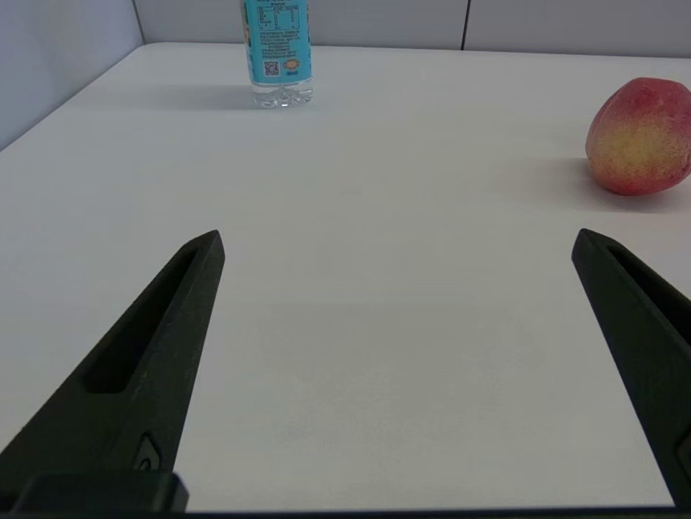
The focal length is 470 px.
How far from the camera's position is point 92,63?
49.9 centimetres

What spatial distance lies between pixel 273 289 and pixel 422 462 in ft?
0.398

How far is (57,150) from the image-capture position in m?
0.381

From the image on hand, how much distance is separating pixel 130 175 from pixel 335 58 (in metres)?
0.307

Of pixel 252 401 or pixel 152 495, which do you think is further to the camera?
pixel 252 401

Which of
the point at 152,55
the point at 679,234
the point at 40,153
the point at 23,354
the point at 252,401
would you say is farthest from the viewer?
the point at 152,55

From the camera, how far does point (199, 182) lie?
1.119 ft

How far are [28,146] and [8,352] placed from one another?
0.755 ft

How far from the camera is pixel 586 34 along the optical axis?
560 mm

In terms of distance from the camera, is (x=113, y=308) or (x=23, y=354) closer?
(x=23, y=354)

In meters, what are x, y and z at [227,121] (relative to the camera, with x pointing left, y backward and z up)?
(0.105, -0.422, 0.123)

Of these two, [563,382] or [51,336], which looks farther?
[51,336]

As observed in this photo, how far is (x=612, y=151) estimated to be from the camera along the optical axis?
0.296 meters

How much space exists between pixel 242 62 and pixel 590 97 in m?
0.382

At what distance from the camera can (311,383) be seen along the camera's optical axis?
0.208m

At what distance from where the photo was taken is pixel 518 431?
0.187 m

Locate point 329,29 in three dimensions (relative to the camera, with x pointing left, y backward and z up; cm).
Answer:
(1.9, -58.0, 28.6)

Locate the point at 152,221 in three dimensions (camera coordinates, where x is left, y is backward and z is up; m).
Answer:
(0.124, -0.306, 0.024)

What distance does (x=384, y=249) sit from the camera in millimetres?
279

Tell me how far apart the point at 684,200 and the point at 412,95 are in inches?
10.26

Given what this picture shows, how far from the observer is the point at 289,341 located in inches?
8.95

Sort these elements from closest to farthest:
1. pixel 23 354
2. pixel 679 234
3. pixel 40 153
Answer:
pixel 23 354, pixel 679 234, pixel 40 153

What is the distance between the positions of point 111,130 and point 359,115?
21.5cm
